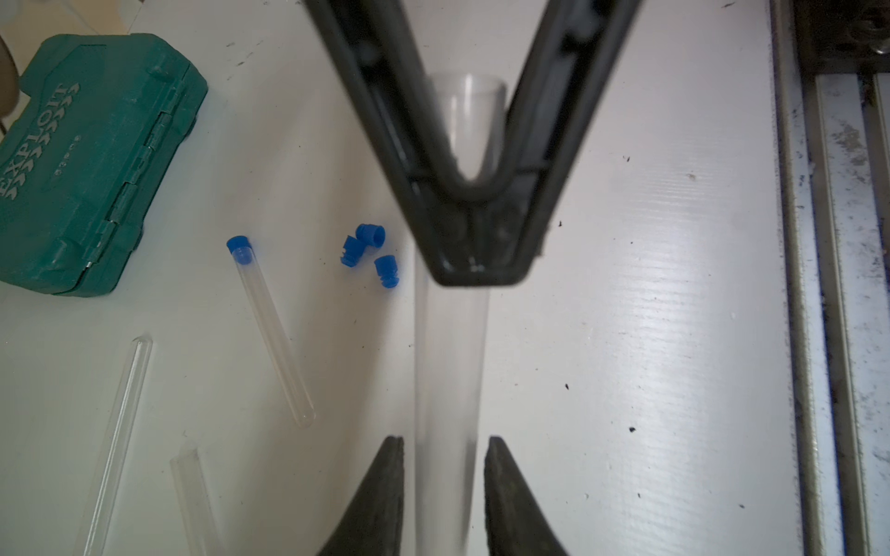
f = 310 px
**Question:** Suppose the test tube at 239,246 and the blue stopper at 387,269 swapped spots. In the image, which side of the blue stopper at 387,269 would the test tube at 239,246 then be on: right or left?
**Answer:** right

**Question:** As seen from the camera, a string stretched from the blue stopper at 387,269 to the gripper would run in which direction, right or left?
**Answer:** right

